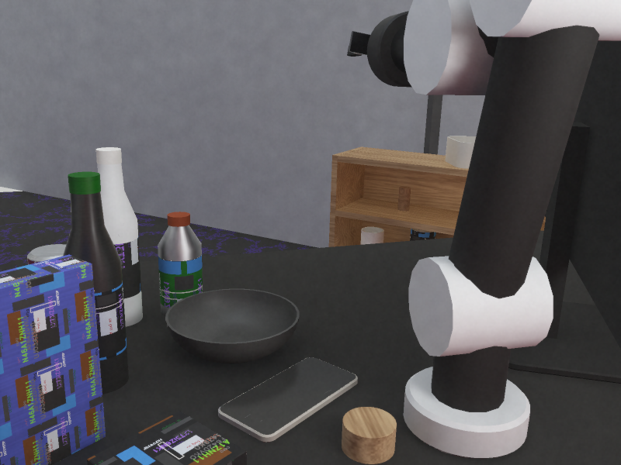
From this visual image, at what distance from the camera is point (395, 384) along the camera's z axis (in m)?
0.678

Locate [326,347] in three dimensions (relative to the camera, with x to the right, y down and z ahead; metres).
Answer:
(0.020, 0.144, 0.759)

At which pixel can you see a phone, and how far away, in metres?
(287, 398), 0.629 metres

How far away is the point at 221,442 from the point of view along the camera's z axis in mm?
503

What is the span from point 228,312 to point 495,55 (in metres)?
0.487

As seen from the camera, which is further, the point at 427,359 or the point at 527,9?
the point at 427,359

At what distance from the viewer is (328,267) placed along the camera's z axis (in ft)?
3.419

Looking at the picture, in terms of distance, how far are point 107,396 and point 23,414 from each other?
0.468ft

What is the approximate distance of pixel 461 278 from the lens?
528 mm

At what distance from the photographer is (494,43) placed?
18.57 inches

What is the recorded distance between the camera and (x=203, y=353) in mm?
672

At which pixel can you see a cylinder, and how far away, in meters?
[369,435], 0.540 meters

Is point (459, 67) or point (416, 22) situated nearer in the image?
point (459, 67)

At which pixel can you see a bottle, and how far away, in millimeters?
(178, 261), 805 millimeters

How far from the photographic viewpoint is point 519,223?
0.492m

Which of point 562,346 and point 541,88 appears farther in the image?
point 562,346

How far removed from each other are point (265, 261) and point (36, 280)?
0.596 meters

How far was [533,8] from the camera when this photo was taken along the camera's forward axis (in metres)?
0.398

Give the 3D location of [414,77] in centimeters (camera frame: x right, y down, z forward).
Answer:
(9.2, -13.7, 53.5)

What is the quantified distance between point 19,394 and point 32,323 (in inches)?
2.34
